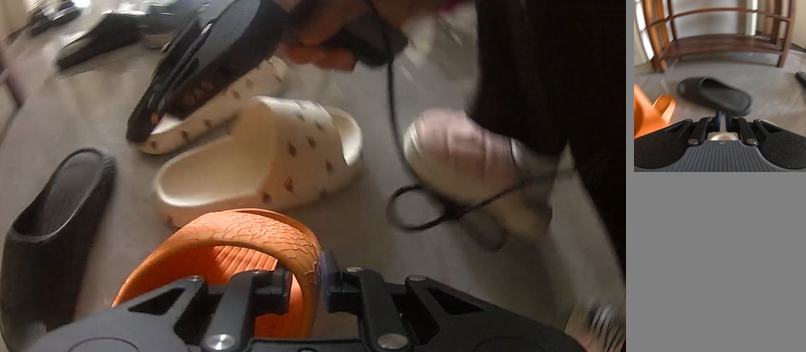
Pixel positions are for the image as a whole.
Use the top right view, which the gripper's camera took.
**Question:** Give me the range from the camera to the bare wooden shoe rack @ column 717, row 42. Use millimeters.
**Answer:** Its depth is about 482 mm.

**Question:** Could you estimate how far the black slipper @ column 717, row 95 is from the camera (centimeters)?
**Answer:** The black slipper @ column 717, row 95 sits about 31.8 cm away.

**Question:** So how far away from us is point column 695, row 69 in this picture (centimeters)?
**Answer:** It's 48.7 cm away.

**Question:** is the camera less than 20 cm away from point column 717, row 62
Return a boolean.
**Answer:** False

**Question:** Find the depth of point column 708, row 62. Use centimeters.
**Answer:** Estimated at 53.1 cm.

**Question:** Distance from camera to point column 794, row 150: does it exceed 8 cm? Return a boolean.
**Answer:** False

